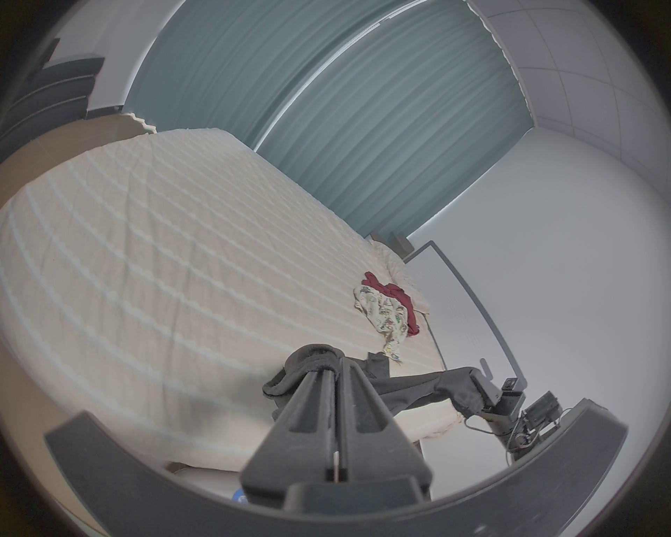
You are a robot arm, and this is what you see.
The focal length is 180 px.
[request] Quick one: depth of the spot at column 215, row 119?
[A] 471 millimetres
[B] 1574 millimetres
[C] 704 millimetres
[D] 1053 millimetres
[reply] D
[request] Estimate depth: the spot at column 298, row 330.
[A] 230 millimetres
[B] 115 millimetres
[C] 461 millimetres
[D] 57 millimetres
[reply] C
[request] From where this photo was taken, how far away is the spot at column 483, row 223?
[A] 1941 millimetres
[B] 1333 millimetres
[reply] B
